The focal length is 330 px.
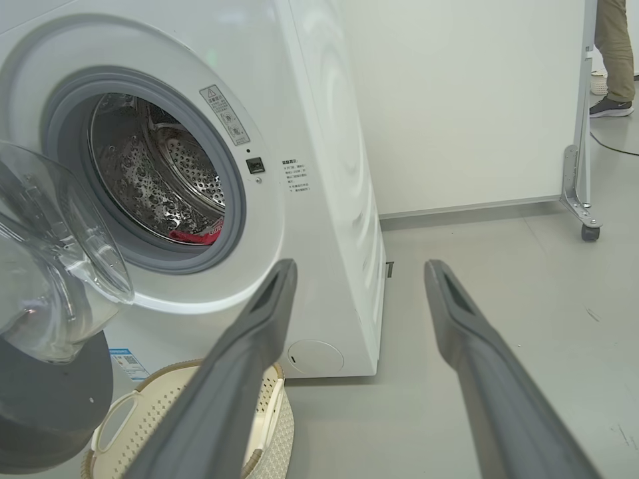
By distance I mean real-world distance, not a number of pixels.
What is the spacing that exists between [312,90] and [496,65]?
652mm

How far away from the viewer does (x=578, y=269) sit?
2.510 feet

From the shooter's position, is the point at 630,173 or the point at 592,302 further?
the point at 630,173

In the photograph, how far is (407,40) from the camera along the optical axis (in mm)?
842

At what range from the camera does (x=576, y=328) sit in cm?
61.8

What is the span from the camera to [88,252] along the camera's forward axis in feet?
1.302

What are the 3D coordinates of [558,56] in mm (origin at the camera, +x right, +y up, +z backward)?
(593, 457, -790)

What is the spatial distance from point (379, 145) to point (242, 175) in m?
0.604

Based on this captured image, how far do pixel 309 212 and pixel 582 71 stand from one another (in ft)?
2.774

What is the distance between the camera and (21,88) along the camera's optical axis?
49.3 cm

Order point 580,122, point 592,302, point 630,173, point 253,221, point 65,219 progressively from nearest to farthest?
point 65,219, point 253,221, point 592,302, point 580,122, point 630,173

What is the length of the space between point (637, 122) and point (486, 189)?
4.227 ft

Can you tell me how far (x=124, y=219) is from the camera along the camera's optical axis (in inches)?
24.95

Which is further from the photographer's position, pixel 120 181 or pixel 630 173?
pixel 630 173

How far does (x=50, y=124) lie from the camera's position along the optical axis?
51.4 cm

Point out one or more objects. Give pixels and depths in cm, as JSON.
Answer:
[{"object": "clothes", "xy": [197, 235], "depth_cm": 65.6}]

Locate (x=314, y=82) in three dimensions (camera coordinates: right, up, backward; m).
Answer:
(-0.006, 0.204, -0.446)

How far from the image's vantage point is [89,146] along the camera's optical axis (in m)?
0.596
